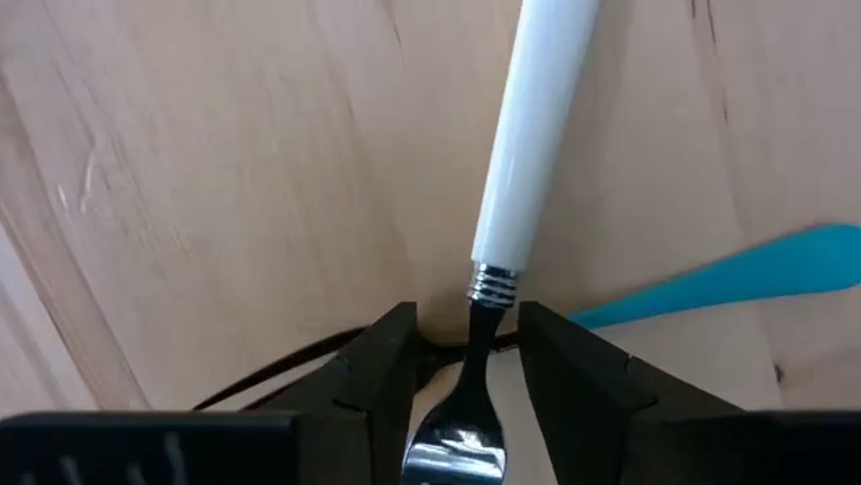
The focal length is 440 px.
Is the closest approach of the TCP's axis to the handle at (554, 26) within 4.9 centimeters? Reply YES or NO.
NO.
How far does the arm still need to advance before the fingertips are even with the handle at (554, 26)? (Unit: cm) Just the number.
1.3
